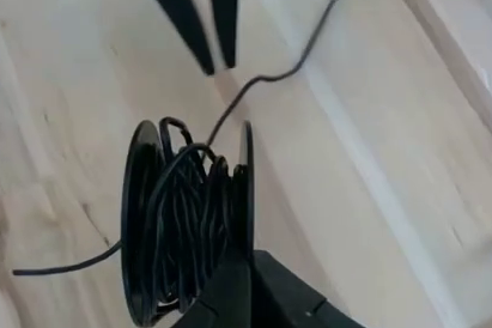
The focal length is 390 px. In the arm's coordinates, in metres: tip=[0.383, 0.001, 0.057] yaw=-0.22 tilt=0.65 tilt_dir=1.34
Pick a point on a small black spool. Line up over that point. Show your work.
Small black spool: at (184, 225)
Going straight down, the gripper lands at: (236, 286)
Error right in the image ≈ -0.019 m
Error up in the image ≈ 0.015 m
Image right, in the arm's axes = (cos(yaw), sin(yaw)) = (cos(-0.22), sin(-0.22)) = (0.976, -0.218)
Image up, in the arm's axes = (-sin(yaw), cos(yaw)) = (0.218, 0.976)
Move = error right · image right + error up · image up = -0.019 · (0.976, -0.218) + 0.015 · (0.218, 0.976) = (-0.015, 0.019) m
Target = tip + move = (0.383, 0.001) + (-0.015, 0.019) = (0.368, 0.020) m
Distance to move = √((-0.015)² + 0.019²) = 0.024 m
Lined up already (within 0.02 m)? 0.024 ≥ 0.02, so no
